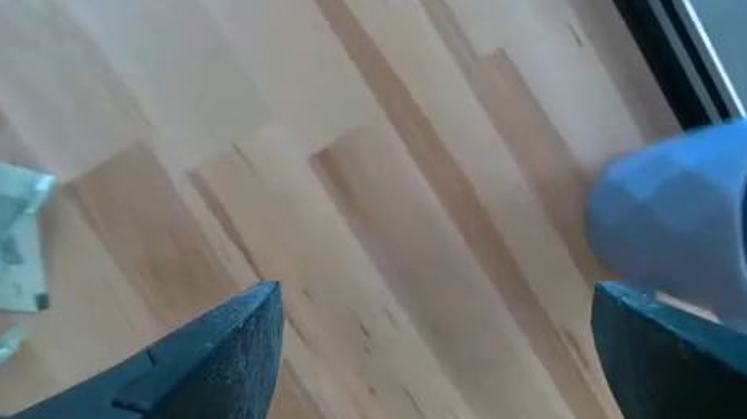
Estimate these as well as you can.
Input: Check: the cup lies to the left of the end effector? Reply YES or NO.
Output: NO
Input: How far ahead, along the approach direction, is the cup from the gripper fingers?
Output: 0.074 m
